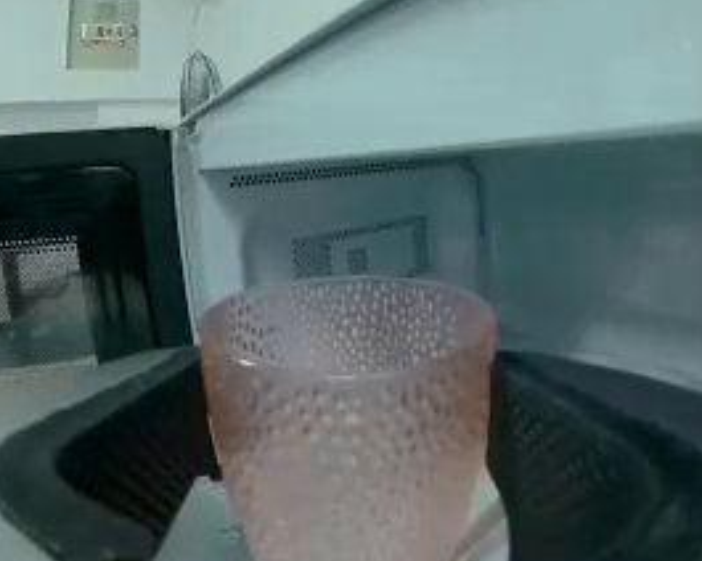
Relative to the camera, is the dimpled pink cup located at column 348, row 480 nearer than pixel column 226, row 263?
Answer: yes
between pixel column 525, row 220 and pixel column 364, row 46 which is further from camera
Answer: Pixel column 525, row 220 is more distant.
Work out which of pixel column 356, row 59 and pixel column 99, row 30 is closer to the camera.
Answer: Pixel column 356, row 59 is closer to the camera.
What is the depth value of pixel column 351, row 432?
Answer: Estimated at 0.076 m.
